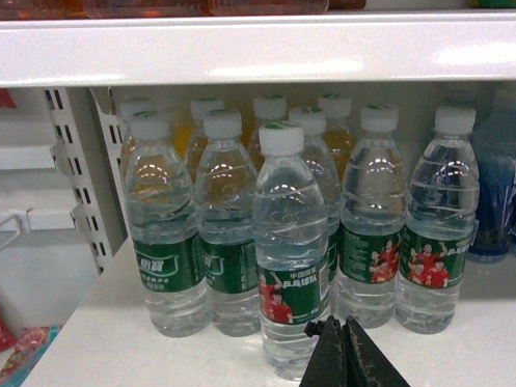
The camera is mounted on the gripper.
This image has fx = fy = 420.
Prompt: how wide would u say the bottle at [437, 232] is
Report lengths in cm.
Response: 5.9 cm

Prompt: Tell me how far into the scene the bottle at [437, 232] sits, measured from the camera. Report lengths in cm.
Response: 37.1 cm

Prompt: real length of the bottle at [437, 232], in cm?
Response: 22.2 cm

